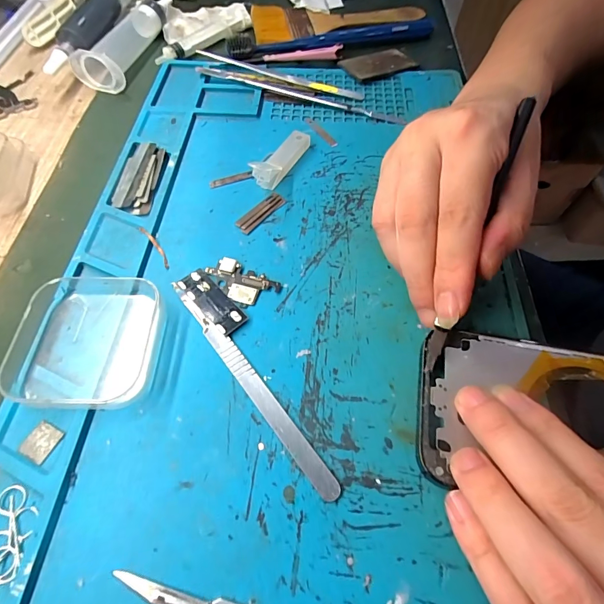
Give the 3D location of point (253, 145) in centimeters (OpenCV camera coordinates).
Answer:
(-3.5, -11.3, 26.4)

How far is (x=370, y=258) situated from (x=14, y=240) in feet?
0.71

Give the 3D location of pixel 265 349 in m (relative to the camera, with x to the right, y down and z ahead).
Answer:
(-0.018, 0.023, 0.191)

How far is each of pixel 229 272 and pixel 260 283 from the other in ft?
0.06

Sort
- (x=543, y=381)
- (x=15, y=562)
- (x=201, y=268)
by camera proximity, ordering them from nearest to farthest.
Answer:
1. (x=15, y=562)
2. (x=543, y=381)
3. (x=201, y=268)

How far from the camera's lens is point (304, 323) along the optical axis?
0.20 meters

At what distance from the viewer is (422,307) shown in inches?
7.25

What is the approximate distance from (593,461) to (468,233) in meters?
0.10

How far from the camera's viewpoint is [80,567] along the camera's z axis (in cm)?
14.9

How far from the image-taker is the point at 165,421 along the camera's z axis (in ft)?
0.57

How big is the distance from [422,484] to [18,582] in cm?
15.7

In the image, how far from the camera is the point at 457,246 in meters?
0.17

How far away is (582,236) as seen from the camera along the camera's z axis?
1136 mm

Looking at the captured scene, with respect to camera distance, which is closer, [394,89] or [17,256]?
[17,256]

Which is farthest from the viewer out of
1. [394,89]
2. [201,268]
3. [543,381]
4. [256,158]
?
[394,89]

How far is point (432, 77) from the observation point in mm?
298

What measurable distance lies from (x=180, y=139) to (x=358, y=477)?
0.781 ft

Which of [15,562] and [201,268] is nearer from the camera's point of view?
[15,562]

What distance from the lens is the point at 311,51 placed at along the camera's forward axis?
1.022 feet

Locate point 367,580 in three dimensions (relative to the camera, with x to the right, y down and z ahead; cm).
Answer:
(2.4, 10.3, 14.7)

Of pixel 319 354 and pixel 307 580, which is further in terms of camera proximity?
pixel 319 354

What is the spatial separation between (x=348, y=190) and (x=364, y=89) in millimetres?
113

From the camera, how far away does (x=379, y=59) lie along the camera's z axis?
0.31 m
